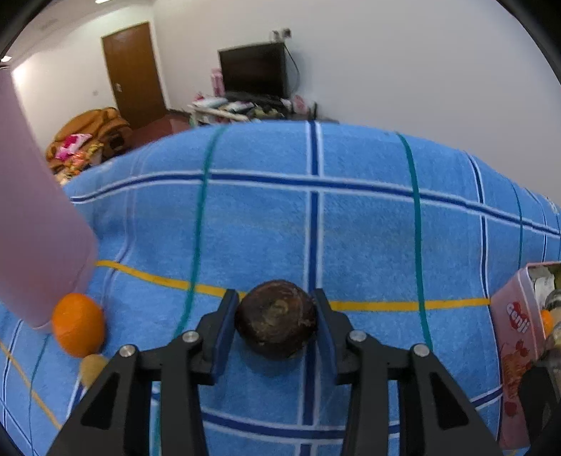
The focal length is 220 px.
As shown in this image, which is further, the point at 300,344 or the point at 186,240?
the point at 186,240

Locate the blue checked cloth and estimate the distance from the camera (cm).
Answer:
(365, 224), 14.2 cm

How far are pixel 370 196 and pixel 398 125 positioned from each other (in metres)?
1.204

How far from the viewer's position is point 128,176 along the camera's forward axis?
17.0cm

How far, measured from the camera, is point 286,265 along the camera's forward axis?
0.141 metres

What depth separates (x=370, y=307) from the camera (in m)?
0.124

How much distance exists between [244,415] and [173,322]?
0.241 feet

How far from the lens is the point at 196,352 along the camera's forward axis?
0.068 meters

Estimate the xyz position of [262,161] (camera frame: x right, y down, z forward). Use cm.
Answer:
(-1.3, -4.9, 15.7)

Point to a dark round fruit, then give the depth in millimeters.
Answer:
(276, 323), 94 millimeters

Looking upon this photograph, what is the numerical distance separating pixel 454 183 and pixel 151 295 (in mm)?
257

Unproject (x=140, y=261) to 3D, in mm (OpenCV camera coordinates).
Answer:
(-114, 26, 150)

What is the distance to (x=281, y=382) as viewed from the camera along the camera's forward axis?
0.316 feet

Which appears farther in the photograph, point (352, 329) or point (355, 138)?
point (355, 138)

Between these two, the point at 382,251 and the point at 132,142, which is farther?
the point at 132,142

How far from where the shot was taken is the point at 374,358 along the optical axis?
61mm

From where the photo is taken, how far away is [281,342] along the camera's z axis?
90mm

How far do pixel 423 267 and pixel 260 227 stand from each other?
121mm

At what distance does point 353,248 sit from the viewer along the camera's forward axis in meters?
0.140
